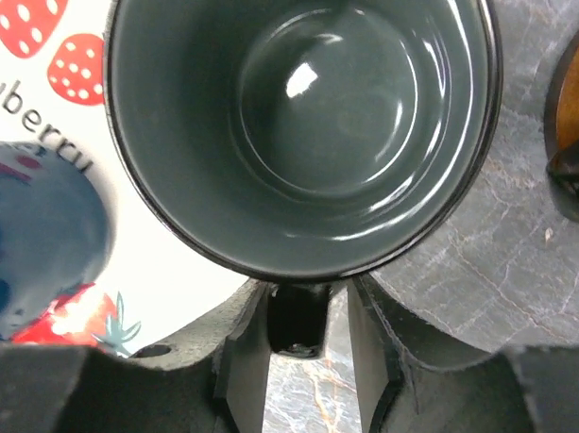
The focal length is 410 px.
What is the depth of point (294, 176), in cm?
16.6
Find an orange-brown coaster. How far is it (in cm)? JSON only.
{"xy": [571, 106], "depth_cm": 15.4}
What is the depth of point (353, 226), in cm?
12.1
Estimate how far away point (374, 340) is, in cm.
9.3
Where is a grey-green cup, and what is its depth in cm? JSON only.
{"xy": [304, 110], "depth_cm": 16.4}
